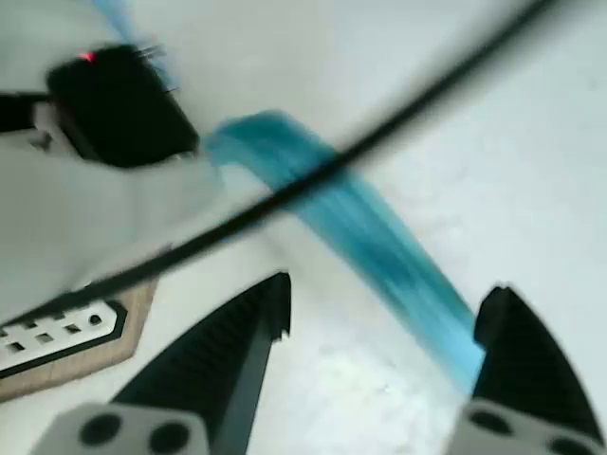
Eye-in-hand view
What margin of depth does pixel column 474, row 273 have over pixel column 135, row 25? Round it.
The camera's distance to pixel column 474, row 273 is greater than its distance to pixel column 135, row 25 by 7 cm.

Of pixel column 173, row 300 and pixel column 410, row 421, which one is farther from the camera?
Of the two, pixel column 410, row 421 and pixel column 173, row 300, the farther is pixel column 410, row 421.

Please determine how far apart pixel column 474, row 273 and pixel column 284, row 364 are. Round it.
Straight-line distance, pixel column 474, row 273 to pixel column 284, row 364: 16 cm.

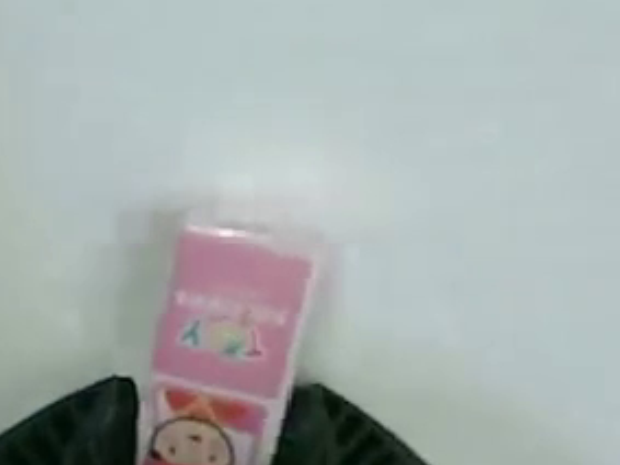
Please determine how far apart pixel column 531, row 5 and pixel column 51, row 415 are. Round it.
Straight-line distance, pixel column 531, row 5 to pixel column 51, row 415: 8 cm.

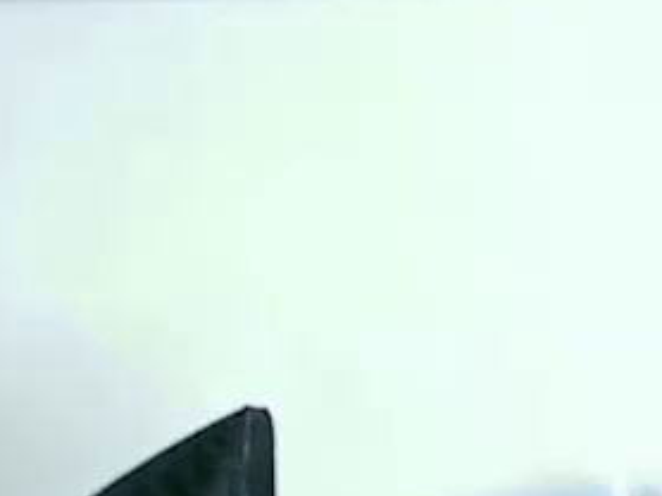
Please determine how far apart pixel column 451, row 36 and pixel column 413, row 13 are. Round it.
Straight-line distance, pixel column 451, row 36 to pixel column 413, row 13: 2 cm.

